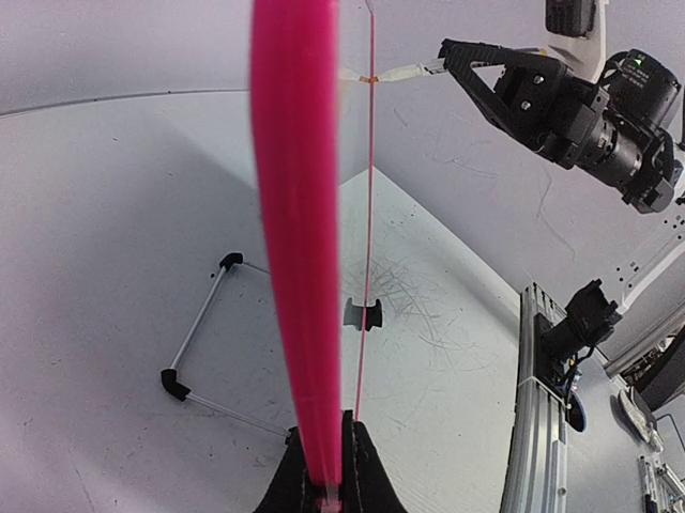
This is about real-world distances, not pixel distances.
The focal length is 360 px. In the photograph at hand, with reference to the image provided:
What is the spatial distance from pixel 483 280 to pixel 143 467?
615 mm

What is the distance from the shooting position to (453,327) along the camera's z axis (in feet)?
1.564

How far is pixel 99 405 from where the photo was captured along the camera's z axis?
191 mm

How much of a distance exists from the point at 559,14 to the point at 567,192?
52.0cm

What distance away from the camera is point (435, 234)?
26.17 inches

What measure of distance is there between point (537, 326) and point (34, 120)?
0.832m

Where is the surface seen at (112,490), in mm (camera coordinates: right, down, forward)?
(-133, 145, 159)

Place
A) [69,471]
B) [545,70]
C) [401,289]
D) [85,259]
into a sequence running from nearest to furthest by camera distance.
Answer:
[69,471], [545,70], [85,259], [401,289]

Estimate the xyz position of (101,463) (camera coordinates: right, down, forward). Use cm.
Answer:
(-14.3, 13.1, 16.6)

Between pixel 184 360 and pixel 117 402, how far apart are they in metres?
0.064

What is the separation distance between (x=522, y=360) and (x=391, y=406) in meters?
0.306

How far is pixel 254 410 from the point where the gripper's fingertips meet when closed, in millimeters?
184

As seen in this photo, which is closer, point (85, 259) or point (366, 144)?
point (85, 259)

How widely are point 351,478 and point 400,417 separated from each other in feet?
0.928

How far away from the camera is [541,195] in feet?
2.084

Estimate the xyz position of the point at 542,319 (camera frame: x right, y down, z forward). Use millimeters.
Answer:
(397, 131, 607)

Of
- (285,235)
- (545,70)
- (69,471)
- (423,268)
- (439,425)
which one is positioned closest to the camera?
(285,235)

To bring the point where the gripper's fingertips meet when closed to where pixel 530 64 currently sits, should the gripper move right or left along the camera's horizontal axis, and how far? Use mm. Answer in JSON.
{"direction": "right", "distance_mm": 130}

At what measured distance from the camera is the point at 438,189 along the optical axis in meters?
0.721

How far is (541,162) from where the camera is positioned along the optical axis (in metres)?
0.614

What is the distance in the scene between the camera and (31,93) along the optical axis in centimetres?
34.3

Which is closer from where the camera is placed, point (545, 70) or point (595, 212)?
point (545, 70)

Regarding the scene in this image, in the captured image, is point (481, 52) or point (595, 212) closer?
point (481, 52)

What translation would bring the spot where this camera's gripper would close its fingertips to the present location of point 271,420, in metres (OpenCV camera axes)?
(-0.047, 0.078, 0.161)

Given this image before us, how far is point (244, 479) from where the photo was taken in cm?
21.0

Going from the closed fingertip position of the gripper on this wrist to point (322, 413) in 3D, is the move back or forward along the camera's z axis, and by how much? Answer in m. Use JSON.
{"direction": "back", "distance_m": 0.043}

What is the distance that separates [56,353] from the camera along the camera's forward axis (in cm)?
19.5
